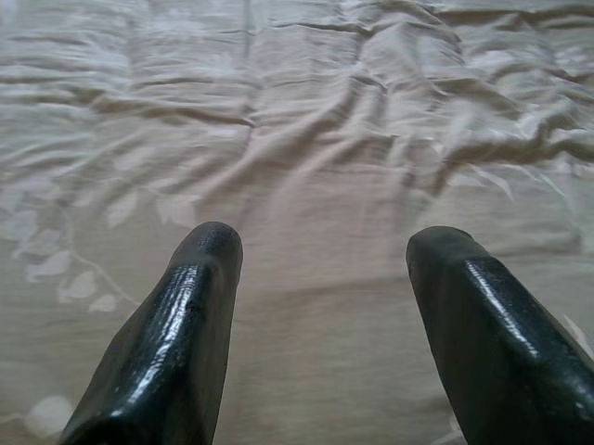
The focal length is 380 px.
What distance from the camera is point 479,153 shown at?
0.36 metres

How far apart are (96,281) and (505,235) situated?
309mm

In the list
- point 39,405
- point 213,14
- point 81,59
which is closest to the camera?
point 39,405

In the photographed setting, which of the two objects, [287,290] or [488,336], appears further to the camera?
[287,290]

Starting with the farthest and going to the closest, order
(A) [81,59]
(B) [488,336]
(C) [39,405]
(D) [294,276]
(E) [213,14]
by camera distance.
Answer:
1. (E) [213,14]
2. (A) [81,59]
3. (D) [294,276]
4. (C) [39,405]
5. (B) [488,336]

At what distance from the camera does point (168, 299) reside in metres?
0.06

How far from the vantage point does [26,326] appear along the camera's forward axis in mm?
223

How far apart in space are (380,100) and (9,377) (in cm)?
38.9

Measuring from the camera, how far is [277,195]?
306 mm

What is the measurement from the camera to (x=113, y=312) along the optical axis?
0.764 ft

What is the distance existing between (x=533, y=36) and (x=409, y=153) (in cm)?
38.0

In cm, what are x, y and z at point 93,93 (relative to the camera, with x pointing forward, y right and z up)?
(36.7, -20.2, 12.7)

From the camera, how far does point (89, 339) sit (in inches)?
8.75

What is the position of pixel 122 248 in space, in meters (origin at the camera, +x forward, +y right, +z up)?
(0.261, -0.123, -0.020)

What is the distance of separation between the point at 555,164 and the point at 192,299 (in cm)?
41.5

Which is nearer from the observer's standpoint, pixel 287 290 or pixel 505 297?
pixel 505 297

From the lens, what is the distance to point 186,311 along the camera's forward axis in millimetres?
62

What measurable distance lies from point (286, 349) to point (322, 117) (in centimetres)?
23.8

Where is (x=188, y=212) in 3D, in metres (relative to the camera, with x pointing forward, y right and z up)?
(0.286, -0.083, 0.006)

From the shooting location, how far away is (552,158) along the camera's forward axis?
371 millimetres

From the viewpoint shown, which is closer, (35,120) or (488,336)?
(488,336)

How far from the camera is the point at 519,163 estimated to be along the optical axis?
1.185ft

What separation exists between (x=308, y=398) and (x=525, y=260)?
0.658ft
